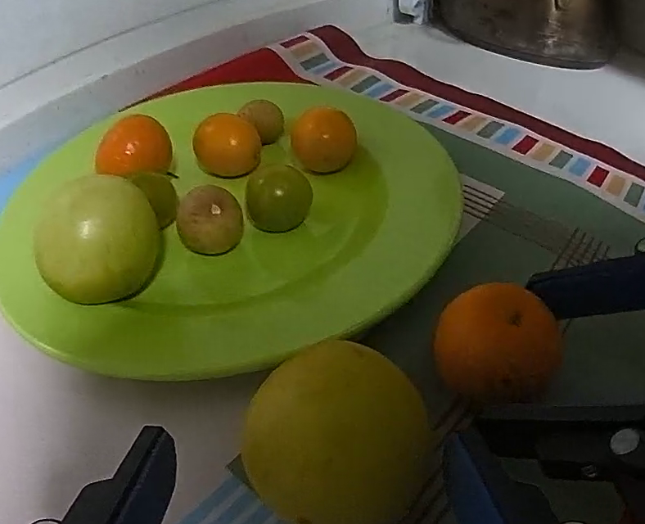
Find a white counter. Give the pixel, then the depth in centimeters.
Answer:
(640, 108), 35.5 centimeters

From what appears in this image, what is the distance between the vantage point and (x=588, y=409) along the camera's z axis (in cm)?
10.7

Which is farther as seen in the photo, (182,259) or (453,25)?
(453,25)

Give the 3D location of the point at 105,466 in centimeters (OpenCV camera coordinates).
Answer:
(-7.0, 6.5, 14.1)

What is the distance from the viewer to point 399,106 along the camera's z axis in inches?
12.67

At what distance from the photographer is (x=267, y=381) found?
0.117 meters

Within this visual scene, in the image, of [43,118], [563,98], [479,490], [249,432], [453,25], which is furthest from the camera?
[453,25]

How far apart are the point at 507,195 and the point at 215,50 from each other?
23.3 cm

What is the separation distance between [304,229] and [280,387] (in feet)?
0.374

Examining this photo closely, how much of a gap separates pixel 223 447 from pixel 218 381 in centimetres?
2.6

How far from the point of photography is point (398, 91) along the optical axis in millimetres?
344

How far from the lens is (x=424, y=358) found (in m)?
0.171

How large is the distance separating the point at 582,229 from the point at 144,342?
0.204 m

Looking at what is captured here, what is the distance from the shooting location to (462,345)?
0.143 m

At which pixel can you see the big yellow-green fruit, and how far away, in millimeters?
(335,439), 105 millimeters

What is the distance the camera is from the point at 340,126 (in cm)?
24.0

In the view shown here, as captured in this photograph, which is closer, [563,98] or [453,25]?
[563,98]

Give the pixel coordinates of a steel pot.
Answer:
(525,2)

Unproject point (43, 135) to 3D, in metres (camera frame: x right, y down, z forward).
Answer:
(-0.170, -0.081, 0.269)

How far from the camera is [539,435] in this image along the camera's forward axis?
4.55 inches
